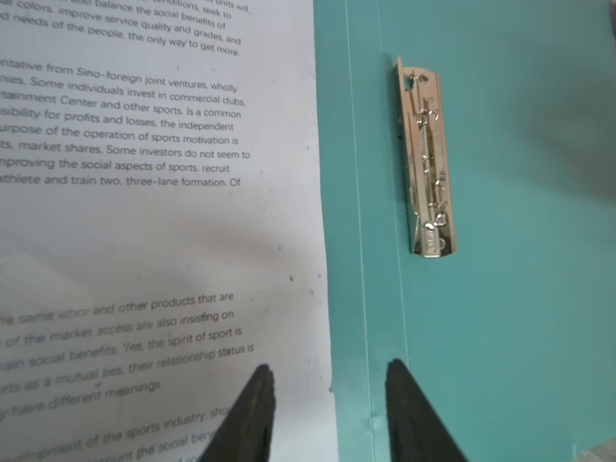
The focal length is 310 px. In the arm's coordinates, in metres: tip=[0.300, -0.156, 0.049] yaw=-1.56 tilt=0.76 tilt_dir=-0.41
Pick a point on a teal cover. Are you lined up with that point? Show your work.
Teal cover: pixel (528, 329)
Spot straight below the gripper: (294, 353)
Offset right in the image ≈ 0.138 m
Offset up in the image ≈ 0.000 m
Image right, in the arm's axes = (cos(yaw), sin(yaw)) = (cos(-1.56), sin(-1.56)) = (0.011, -1.000)
Image up, in the arm's axes = (-sin(yaw), cos(yaw)) = (1.000, 0.011)
Move = offset right * image right + offset up * image up = 0.138 * (0.011, -1.000) + 0.000 * (1.000, 0.011) = (0.002, -0.138) m
Target = tip + move = (0.300, -0.156) + (0.002, -0.138) = (0.302, -0.294) m
Distance to move = sqrt(0.002^2 + (-0.138)^2) = 0.138 m
Lined up (within 0.02 m)? 0.138 >= 0.02, so no
